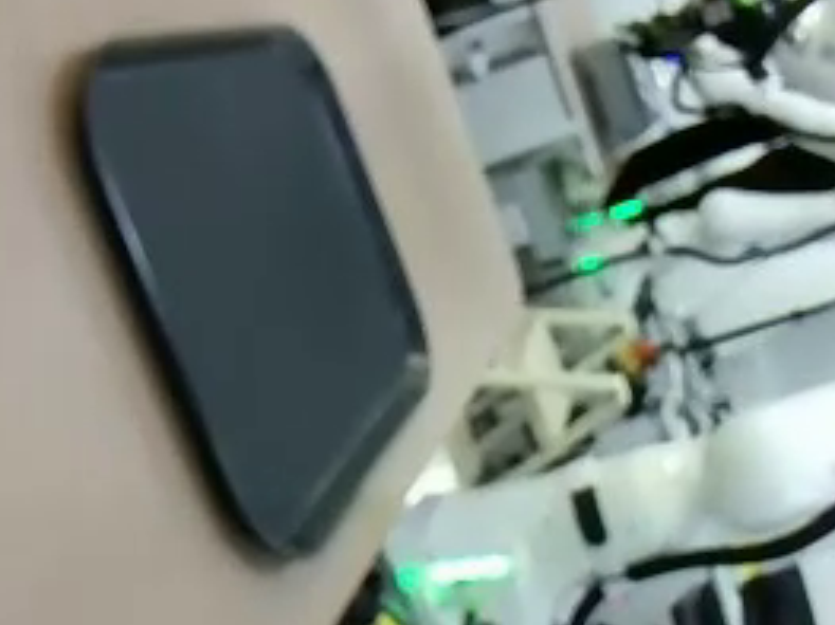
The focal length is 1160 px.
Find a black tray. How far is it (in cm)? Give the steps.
Position in the image: (252, 239)
Edge pixels: (172, 40), (352, 498)
Size in the image = √((352 - 172)² + (498 - 40)²) = 492 px
True size ≈ 26.2 cm
Distance from the camera = focal length × true size / size in the image = 1160 × 26.2 / 492 = 61.8 cm
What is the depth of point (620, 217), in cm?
246.1
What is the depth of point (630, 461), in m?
1.075
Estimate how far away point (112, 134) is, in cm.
50.4
